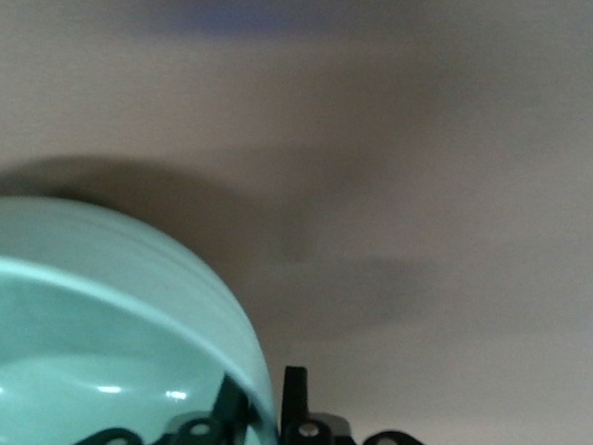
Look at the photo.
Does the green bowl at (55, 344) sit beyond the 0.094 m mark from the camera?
Yes

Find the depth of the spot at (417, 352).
0.187 m

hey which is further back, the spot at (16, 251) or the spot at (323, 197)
The spot at (323, 197)

